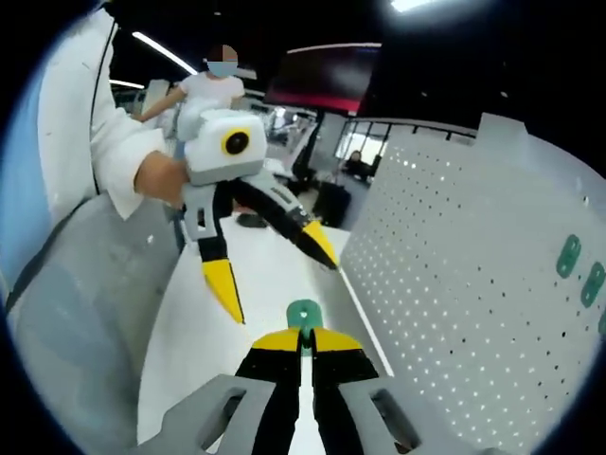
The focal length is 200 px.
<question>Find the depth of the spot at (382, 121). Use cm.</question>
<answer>454.3 cm.</answer>
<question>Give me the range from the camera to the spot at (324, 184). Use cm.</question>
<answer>290.2 cm.</answer>
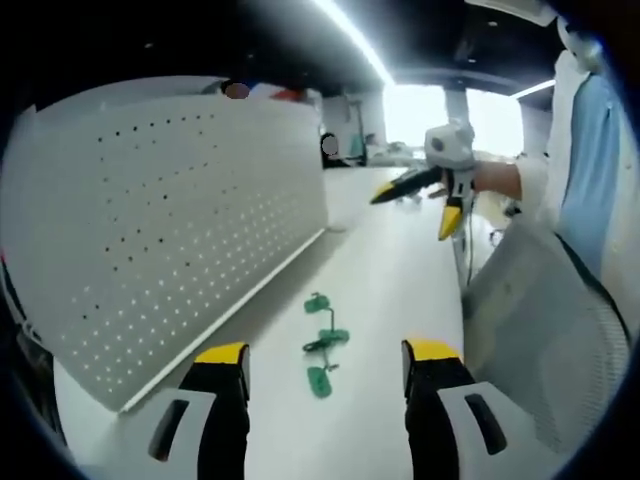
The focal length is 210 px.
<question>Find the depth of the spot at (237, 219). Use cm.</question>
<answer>34.7 cm.</answer>
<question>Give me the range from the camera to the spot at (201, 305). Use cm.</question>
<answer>29.1 cm.</answer>
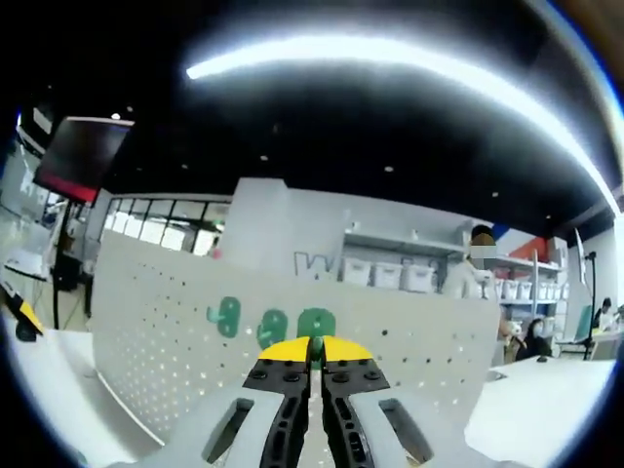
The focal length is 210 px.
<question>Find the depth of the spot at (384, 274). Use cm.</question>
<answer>196.7 cm.</answer>
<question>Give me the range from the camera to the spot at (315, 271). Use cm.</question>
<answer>262.0 cm.</answer>
